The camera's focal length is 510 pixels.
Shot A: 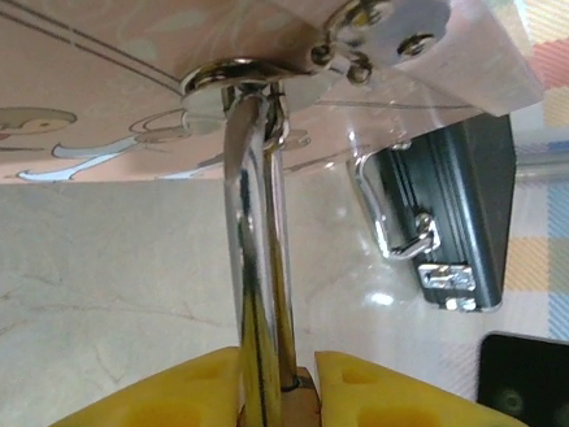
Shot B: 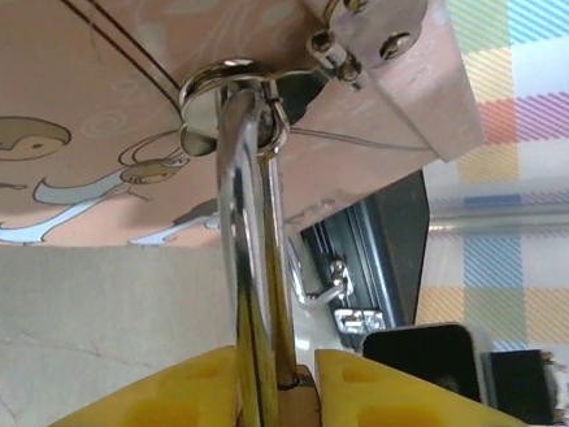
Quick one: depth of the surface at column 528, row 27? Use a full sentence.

The scene depth at the surface at column 528, row 27 is 575 millimeters.

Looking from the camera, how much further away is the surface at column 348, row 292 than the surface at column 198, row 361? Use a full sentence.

The surface at column 348, row 292 is farther from the camera than the surface at column 198, row 361 by 323 millimeters.

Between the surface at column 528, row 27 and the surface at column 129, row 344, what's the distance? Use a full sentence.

In the real scene, the surface at column 528, row 27 and the surface at column 129, row 344 are separated by 563 millimeters, point to point.

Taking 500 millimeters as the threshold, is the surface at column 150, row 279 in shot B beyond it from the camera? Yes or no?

no

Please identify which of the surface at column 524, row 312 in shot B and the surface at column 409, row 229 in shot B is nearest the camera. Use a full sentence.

Of the surface at column 409, row 229 in shot B and the surface at column 524, row 312 in shot B, the one nearer the lens is the surface at column 409, row 229 in shot B.

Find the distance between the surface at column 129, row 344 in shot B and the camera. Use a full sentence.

The depth of the surface at column 129, row 344 in shot B is 223 millimeters.

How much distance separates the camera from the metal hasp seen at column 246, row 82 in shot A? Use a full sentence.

The scene depth at the metal hasp seen at column 246, row 82 in shot A is 67 millimeters.

